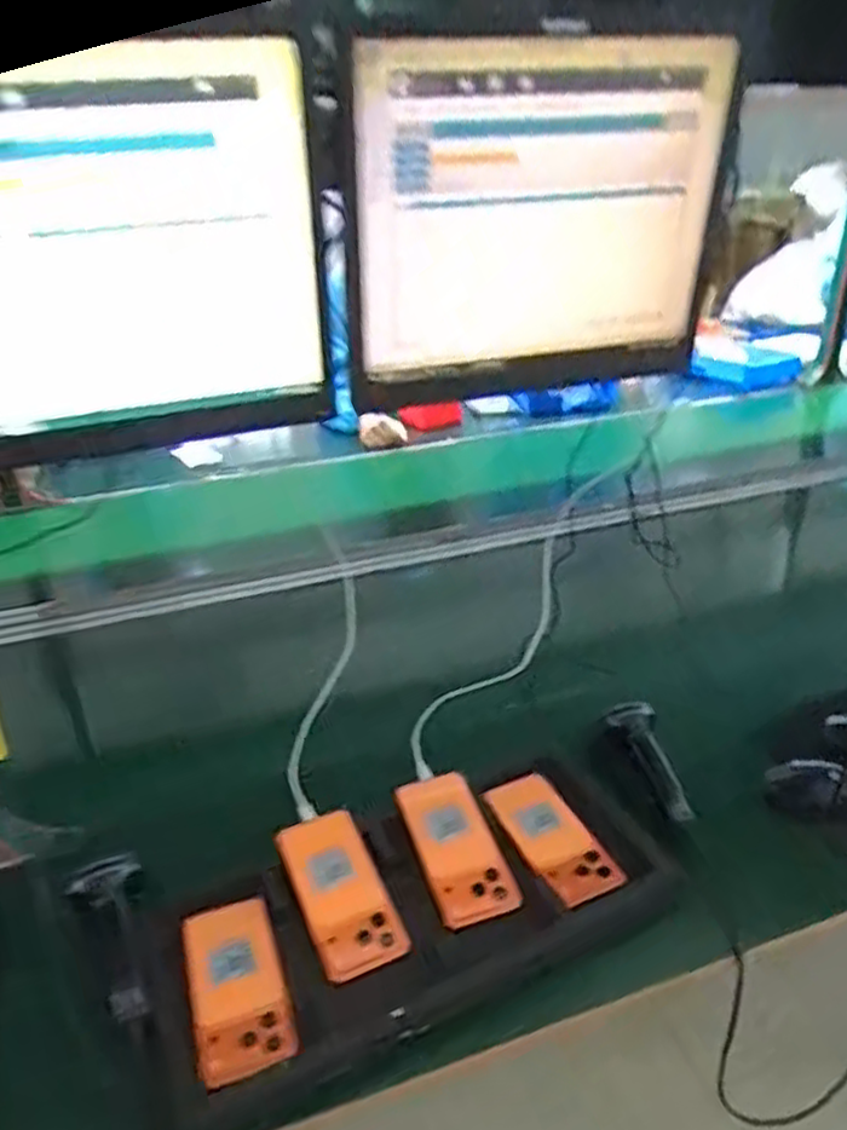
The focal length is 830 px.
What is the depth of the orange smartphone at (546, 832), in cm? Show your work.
Opposite edges: (505, 783), (599, 897)
Actual span across the line of sight ~ 15.3 cm
Apparent span = sqrt((599 - 505)**2 + (897 - 783)**2) = 148 px
Distance from the camera = focal length * actual span / apparent span = 830 * 15.3 / 148 = 85.8 cm
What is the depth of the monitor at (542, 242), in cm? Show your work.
Opposite edges: (347, 200), (718, 200)
Actual span across the line of sight ~ 33.2 cm
Apparent span = 718 - 347 = 371 px
Distance from the camera = focal length * actual span / apparent span = 830 * 33.2 / 371 = 74.3 cm
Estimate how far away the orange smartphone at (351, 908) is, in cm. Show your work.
Opposite edges: (312, 818), (373, 970)
Actual span across the line of sight ~ 15.7 cm
Apparent span = sqrt((373 - 312)**2 + (970 - 818)**2) = 164 px
Distance from the camera = focal length * actual span / apparent span = 830 * 15.7 / 164 = 79.5 cm
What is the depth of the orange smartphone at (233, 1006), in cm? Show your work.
Opposite edges: (222, 907), (251, 1077)
Actual span across the line of sight ~ 14.9 cm
Apparent span = sqrt((251 - 222)**2 + (1077 - 907)**2) = 172 px
Distance from the camera = focal length * actual span / apparent span = 830 * 14.9 / 172 = 71.9 cm
